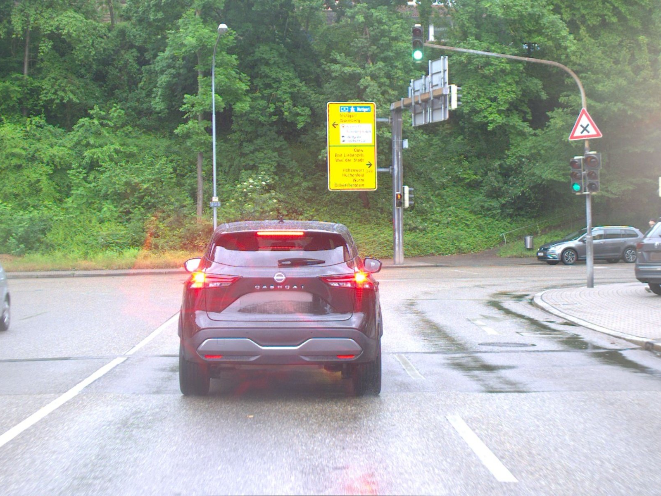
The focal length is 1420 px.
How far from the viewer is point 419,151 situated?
6745 cm

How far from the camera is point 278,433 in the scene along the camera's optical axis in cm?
1153

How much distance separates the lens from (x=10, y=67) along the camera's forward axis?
226 ft

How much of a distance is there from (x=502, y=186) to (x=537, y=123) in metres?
3.27

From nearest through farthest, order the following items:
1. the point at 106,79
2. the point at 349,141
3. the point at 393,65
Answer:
1. the point at 349,141
2. the point at 393,65
3. the point at 106,79

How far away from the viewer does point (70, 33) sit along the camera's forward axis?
73.4 meters

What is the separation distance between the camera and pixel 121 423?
11117mm

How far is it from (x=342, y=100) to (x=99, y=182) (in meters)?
11.3

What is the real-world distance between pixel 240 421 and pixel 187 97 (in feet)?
194

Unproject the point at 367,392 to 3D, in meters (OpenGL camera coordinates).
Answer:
(0.31, -1.21, -11.96)

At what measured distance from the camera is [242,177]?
63.3 meters

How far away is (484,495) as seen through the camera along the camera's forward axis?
8123 mm

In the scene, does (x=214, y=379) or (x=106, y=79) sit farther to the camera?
(x=106, y=79)

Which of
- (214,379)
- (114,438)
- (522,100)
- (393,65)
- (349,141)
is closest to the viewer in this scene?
(114,438)

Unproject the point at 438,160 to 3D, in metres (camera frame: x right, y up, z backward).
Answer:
(4.96, 4.02, -65.33)

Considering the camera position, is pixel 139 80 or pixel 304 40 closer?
pixel 304 40

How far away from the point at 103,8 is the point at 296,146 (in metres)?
12.6

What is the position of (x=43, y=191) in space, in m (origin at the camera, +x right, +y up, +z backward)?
(-12.34, 2.43, -60.76)

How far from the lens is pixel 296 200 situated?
205ft

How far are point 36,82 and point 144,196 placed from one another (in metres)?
10.6

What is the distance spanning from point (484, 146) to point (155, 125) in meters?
16.3

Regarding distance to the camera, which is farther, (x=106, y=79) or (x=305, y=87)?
(x=106, y=79)

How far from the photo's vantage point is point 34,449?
965 centimetres
